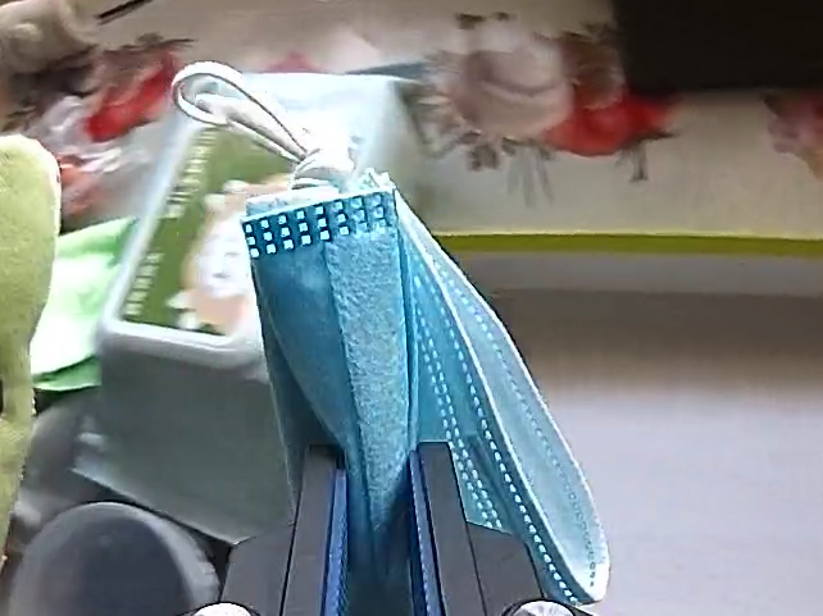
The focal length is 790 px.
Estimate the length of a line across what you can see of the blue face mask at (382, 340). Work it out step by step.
Actual size ≈ 3.9 cm
Endpoints: (270, 374), (490, 308)
Size in pixels = √((490 − 270)² + (374 − 308)²) = 230 px
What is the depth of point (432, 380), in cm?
12.3
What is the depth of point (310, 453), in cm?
11.6
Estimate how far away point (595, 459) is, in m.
0.25
